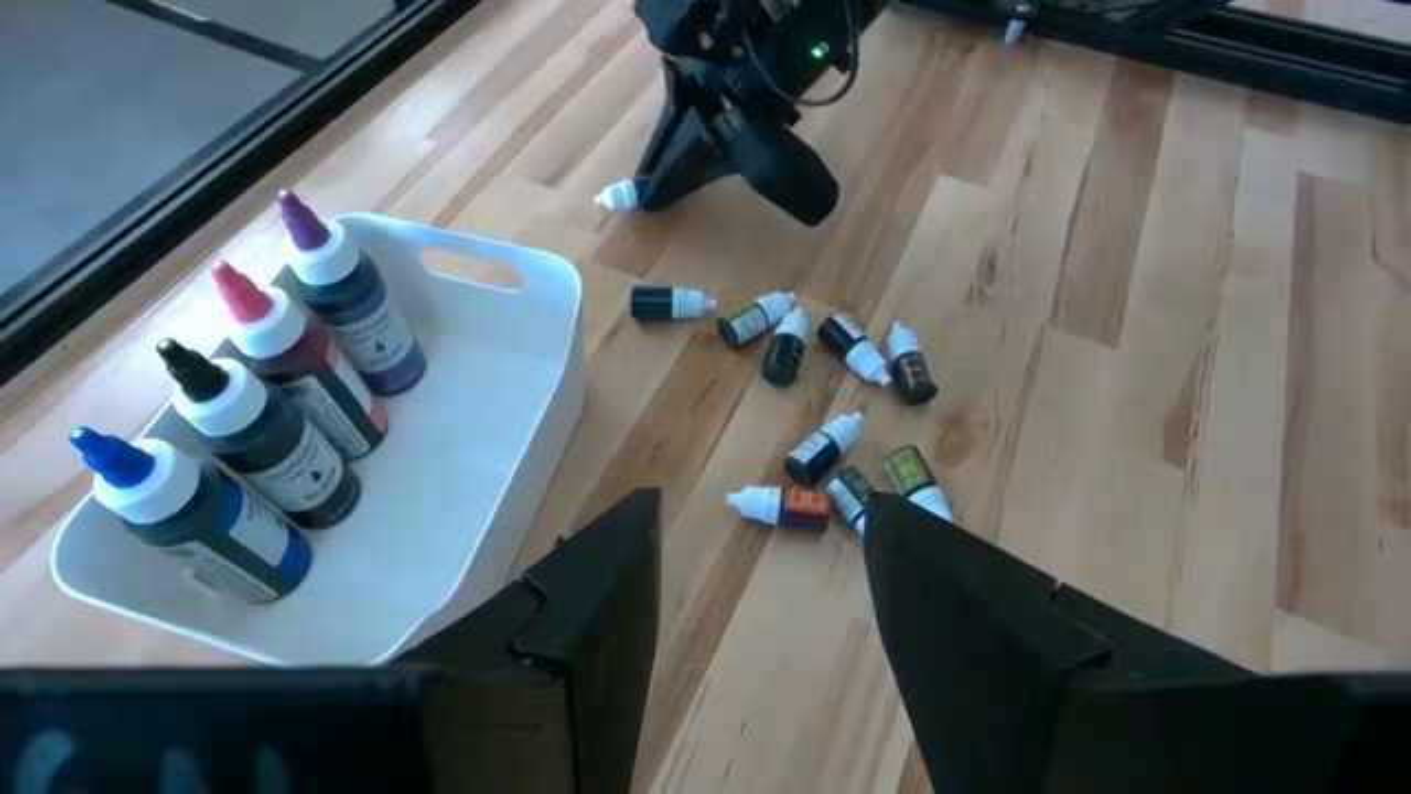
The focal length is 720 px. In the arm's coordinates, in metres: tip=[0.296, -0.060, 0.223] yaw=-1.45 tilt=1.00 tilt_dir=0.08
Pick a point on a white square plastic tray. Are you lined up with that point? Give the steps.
White square plastic tray: pixel (413, 559)
Spot straight below the gripper: (699, 784)
Offset right in the image ≈ -0.134 m
Offset up in the image ≈ 0.091 m
Image right, in the arm's axes = (cos(yaw), sin(yaw)) = (cos(-1.45), sin(-1.45)) = (0.121, -0.993)
Image up, in the arm's axes = (-sin(yaw), cos(yaw)) = (0.993, 0.121)
Move = offset right · image right + offset up · image up = -0.134 · (0.121, -0.993) + 0.091 · (0.993, 0.121) = (0.074, 0.144) m
Goal = tip + move = (0.296, -0.060) + (0.074, 0.144) = (0.370, 0.084) m
Length of the move = √(0.074² + 0.144²) = 0.162 m
Lined up (within 0.02 m)? 0.162 ≥ 0.02, so no
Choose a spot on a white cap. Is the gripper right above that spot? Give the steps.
White cap: pixel (757, 499)
Spot straight below the gripper: (699, 784)
Offset right in the image ≈ 0.025 m
Offset up in the image ≈ 0.119 m
Image right, in the arm's axes = (cos(yaw), sin(yaw)) = (cos(-1.45), sin(-1.45)) = (0.121, -0.993)
Image up, in the arm's axes = (-sin(yaw), cos(yaw)) = (0.993, 0.121)
Move = offset right · image right + offset up · image up = 0.025 · (0.121, -0.993) + 0.119 · (0.993, 0.121) = (0.121, -0.010) m
Goal = tip + move = (0.296, -0.060) + (0.121, -0.010) = (0.417, -0.070) m
Length of the move = √(0.121² + (-0.010)²) = 0.121 m
Lined up (within 0.02 m)? 0.121 ≥ 0.02, so no
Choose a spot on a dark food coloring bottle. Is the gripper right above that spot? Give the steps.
Dark food coloring bottle: pixel (252, 426)
Spot straight below the gripper: (699, 784)
Offset right in the image ≈ -0.179 m
Offset up in the image ≈ 0.107 m
Image right, in the arm's axes = (cos(yaw), sin(yaw)) = (cos(-1.45), sin(-1.45)) = (0.121, -0.993)
Image up, in the arm's axes = (-sin(yaw), cos(yaw)) = (0.993, 0.121)
Move = offset right · image right + offset up · image up = -0.179 · (0.121, -0.993) + 0.107 · (0.993, 0.121) = (0.085, 0.191) m
Goal = tip + move = (0.296, -0.060) + (0.085, 0.191) = (0.381, 0.131) m
Length of the move = √(0.085² + 0.191²) = 0.209 m
Lined up (within 0.02 m)? 0.209 ≥ 0.02, so no
